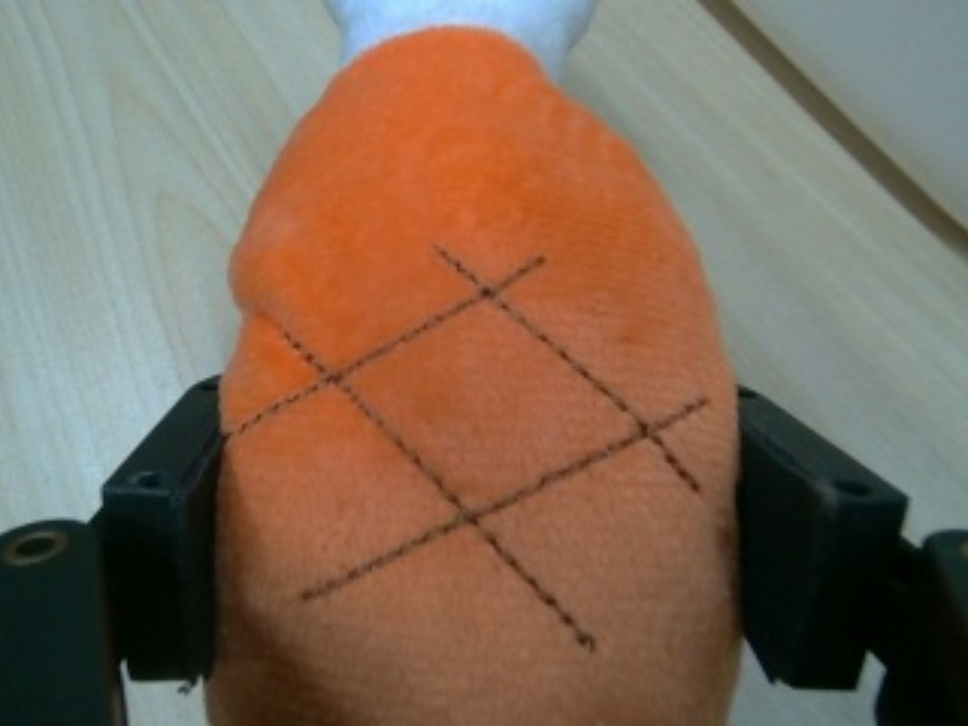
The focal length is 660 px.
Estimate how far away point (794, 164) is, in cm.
15.3
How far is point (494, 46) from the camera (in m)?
0.09
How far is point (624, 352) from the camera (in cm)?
7.1
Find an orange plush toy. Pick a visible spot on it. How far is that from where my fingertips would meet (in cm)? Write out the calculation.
Where the fingertips would meet: pixel (453, 400), depth ≈ 11.2 cm
Orange plush toy: pixel (473, 440), depth ≈ 6.9 cm
Forward = object depth − fingertip depth = 6.9 − 11.2 = -4.3 cm
Right of the fingertips ≈ -0.1 cm
Down from the fingertips ≈ 0.2 cm
Total distance = √(forward² + right² + down²) = √((-4.3)² + (-0.1)² + 0.2²) = 4.3 cm
